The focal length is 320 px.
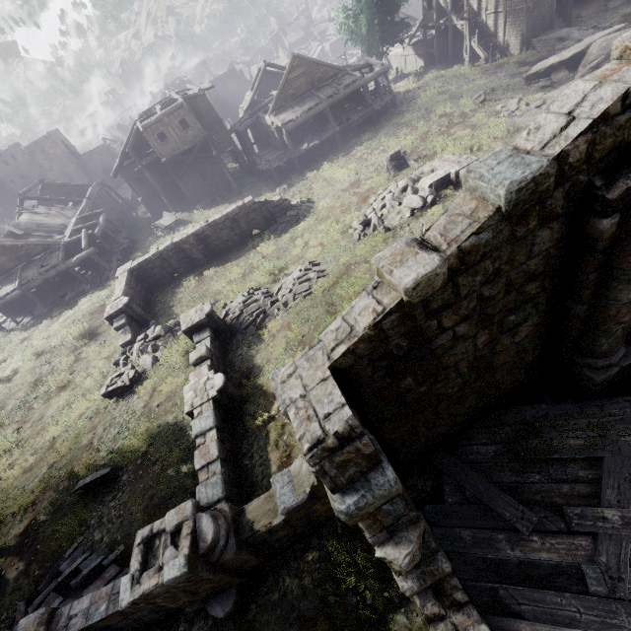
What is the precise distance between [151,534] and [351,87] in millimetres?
34261

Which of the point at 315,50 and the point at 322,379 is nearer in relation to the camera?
the point at 322,379

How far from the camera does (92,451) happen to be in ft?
42.8

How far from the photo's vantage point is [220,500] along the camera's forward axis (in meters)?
8.34

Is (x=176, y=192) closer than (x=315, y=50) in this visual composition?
Yes

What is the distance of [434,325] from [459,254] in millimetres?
1102

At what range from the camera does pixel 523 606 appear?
5.02 meters

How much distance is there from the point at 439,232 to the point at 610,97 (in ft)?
6.99

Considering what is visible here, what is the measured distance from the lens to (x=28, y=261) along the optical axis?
90.1 feet

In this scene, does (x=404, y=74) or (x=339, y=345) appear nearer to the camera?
(x=339, y=345)

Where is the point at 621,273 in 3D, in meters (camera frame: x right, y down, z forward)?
(4.45, -0.61, 4.58)

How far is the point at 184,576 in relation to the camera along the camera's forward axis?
5.64 m

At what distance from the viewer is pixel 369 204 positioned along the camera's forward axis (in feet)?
60.4

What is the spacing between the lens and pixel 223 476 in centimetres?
873

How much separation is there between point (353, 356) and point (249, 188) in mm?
33099

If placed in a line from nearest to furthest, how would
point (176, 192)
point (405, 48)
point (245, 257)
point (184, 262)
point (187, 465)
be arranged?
point (187, 465) → point (245, 257) → point (184, 262) → point (176, 192) → point (405, 48)

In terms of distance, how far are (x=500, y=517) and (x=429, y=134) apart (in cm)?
2328

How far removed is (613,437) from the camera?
578 centimetres

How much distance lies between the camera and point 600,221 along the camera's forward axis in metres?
4.03

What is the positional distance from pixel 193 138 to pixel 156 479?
3044 cm

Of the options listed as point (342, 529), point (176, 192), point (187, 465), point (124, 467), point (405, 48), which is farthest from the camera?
point (405, 48)

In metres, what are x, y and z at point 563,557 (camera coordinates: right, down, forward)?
(4.05, 3.96, 5.16)

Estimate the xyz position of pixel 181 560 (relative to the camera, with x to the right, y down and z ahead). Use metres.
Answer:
(-2.41, 4.41, 5.68)
